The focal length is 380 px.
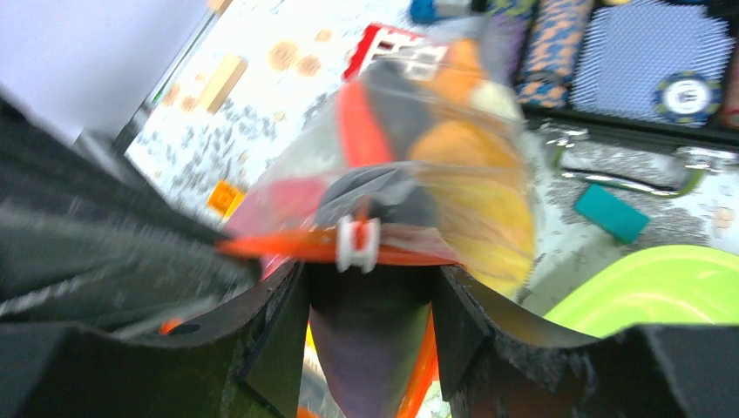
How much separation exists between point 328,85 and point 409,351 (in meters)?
0.338

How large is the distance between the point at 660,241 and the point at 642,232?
14mm

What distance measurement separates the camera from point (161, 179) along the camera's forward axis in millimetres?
470

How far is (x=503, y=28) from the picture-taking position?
31.3 centimetres

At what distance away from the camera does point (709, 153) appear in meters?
0.264

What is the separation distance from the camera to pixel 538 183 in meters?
0.329

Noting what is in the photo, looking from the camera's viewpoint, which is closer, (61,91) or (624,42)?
(624,42)

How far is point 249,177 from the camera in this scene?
1.403 feet

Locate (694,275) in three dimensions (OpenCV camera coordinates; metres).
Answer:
(0.207, 0.040, 0.240)

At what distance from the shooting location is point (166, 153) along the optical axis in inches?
18.64

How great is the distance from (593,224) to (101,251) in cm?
33.2

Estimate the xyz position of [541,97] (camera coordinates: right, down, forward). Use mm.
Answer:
(133, -92, 295)

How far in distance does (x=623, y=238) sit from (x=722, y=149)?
0.284 ft

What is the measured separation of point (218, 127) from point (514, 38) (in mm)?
338

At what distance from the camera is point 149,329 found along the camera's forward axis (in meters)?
0.118

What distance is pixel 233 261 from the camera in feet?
0.397

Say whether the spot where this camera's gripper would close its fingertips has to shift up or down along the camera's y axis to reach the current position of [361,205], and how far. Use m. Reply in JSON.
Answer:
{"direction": "up", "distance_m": 0.021}

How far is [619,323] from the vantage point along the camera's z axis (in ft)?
0.967

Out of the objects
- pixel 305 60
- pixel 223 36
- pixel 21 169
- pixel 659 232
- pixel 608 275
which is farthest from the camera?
pixel 223 36

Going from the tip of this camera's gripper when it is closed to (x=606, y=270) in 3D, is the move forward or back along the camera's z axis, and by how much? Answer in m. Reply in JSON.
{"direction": "forward", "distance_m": 0.085}

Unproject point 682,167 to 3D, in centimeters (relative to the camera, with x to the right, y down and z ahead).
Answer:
(24.6, -3.6, 29.6)

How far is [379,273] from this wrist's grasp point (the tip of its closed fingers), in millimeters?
25

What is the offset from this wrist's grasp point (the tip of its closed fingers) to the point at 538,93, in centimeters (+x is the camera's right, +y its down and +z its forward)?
(13.1, -11.3, 14.7)

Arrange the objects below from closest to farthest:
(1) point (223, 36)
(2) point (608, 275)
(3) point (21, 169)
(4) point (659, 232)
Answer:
1. (3) point (21, 169)
2. (2) point (608, 275)
3. (4) point (659, 232)
4. (1) point (223, 36)

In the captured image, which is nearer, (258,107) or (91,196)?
(91,196)
